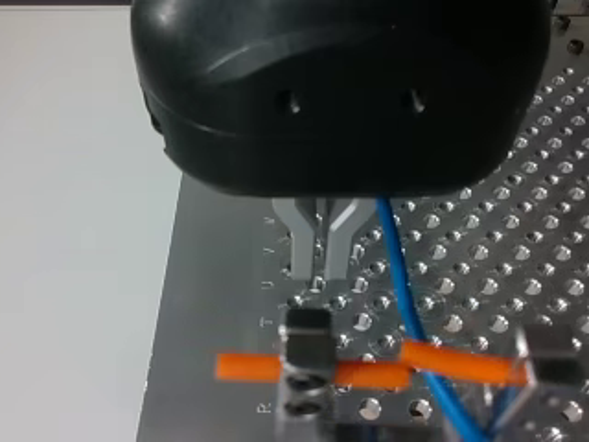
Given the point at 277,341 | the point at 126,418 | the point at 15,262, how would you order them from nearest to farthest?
the point at 126,418 < the point at 277,341 < the point at 15,262

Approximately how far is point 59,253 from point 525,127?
0.271 metres

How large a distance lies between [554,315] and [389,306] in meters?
0.074

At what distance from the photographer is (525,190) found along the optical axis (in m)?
0.305

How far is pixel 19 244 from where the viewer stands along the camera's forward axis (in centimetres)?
28.2

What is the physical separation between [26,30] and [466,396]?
15.45 inches

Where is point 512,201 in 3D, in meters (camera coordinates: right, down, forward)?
(0.115, -0.010, 0.300)

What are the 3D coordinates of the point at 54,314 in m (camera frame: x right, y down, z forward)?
(-0.111, 0.043, 0.254)

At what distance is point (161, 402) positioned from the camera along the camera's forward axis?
0.225 meters

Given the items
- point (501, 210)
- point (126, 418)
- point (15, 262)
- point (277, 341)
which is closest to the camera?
point (126, 418)

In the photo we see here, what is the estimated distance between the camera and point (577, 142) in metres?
0.331

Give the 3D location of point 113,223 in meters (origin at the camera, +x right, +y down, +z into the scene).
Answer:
(-0.096, 0.001, 0.293)

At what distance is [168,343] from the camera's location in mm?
243

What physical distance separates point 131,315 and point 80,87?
0.614 ft

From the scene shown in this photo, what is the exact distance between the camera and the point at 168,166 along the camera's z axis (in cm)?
32.3

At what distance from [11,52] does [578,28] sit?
15.87 inches

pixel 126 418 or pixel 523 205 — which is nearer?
pixel 126 418

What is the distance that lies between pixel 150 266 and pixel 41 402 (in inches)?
3.08

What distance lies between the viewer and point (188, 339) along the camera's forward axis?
244 mm

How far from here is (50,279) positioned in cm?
26.8

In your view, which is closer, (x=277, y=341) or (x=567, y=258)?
(x=277, y=341)

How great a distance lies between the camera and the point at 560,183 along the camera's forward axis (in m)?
0.309

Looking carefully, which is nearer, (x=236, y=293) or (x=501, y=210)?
(x=236, y=293)
